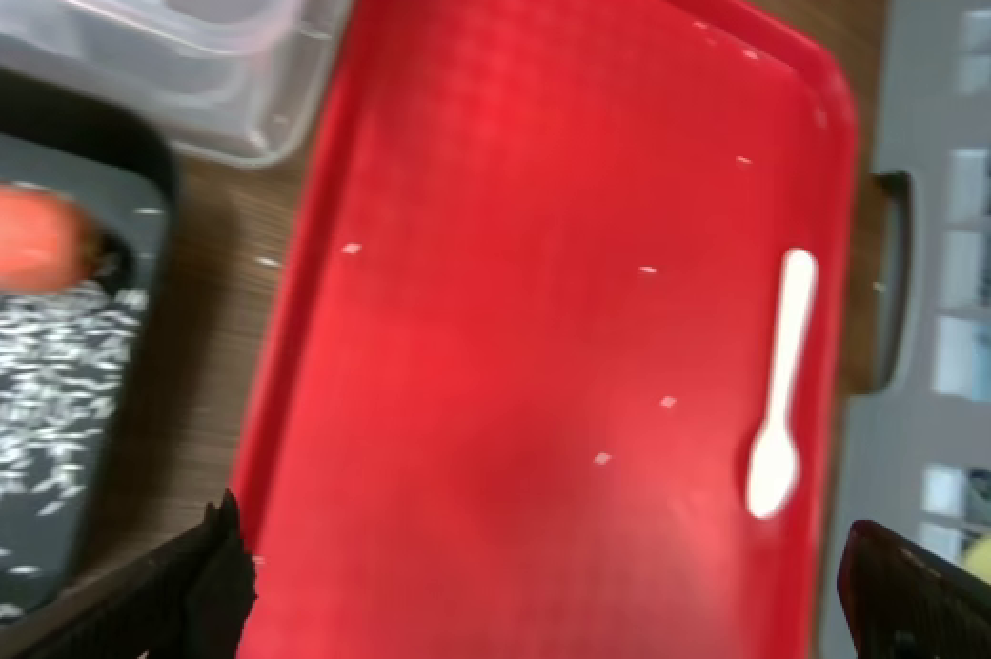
By how much should the gripper move forward to bring its tips level with the red tray at pixel (586, 145) (cm)?
26.0 cm

By how much should the gripper move forward to bring its tips level with the black tray at pixel (35, 355) (cm)?
12.2 cm

Move the end effector until it points at the red tray at pixel (586, 145) — how far in each direction, sideways and vertical (cm)?
2.1 cm right; 2.0 cm up

